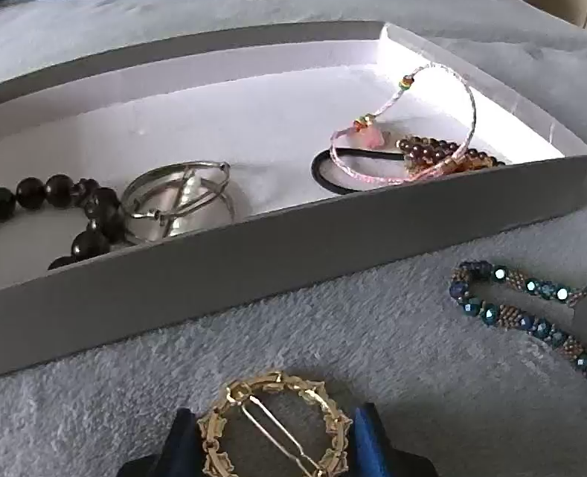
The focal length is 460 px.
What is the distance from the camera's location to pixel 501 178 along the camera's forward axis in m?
0.156

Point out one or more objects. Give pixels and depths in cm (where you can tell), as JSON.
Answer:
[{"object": "round gold hair clip", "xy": [276, 450], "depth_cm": 10.9}, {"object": "grey tray", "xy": [204, 269], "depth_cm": 12.6}, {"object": "black bead bracelet", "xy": [16, 221]}]

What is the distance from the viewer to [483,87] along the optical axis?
0.799 ft

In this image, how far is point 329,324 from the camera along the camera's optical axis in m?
0.142

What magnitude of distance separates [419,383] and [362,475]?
3.8cm

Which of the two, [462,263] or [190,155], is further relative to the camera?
[190,155]

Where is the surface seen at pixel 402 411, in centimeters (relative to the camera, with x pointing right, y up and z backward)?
(3.1, -4.7, -11.8)

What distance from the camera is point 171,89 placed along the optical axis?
272 mm

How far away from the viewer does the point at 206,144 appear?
8.81 inches

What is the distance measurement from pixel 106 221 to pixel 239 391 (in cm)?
8.5

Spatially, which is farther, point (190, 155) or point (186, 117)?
point (186, 117)

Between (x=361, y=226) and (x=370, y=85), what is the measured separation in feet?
0.591

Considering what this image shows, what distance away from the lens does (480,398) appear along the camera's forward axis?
12.1 centimetres

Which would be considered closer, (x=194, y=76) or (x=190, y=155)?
(x=190, y=155)

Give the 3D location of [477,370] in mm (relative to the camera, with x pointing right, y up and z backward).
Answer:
(57, -39, -130)

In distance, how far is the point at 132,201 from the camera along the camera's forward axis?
18.5cm

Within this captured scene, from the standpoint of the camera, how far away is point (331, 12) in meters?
0.495

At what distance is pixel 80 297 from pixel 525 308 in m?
0.148
